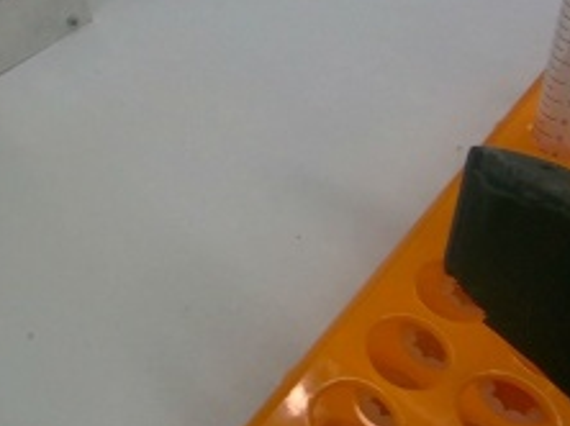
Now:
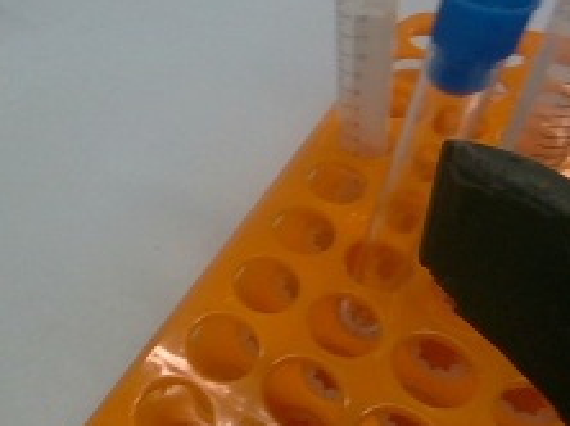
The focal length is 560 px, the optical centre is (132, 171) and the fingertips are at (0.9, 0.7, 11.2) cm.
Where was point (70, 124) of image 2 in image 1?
[204, 101]
